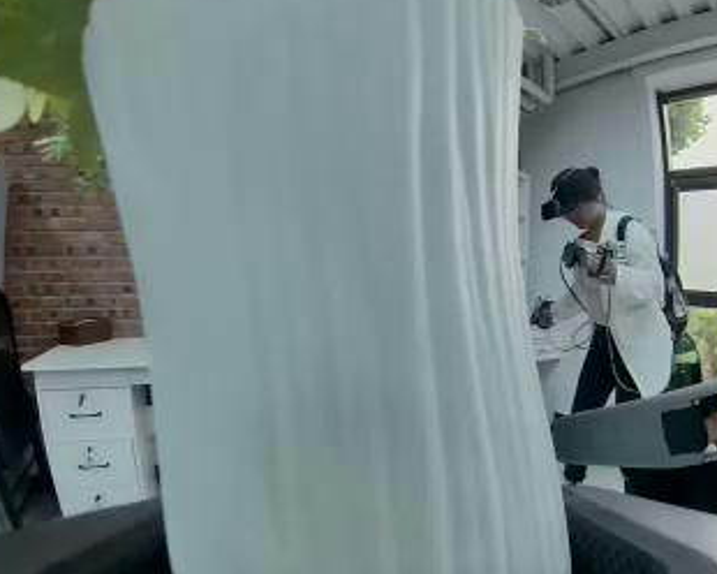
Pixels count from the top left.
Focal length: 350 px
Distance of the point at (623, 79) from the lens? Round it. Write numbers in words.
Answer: two hundred eighteen centimetres
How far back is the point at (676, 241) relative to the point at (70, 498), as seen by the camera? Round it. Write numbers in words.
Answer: one hundred twenty-one centimetres
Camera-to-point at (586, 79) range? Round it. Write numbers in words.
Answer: two hundred thirty-nine centimetres
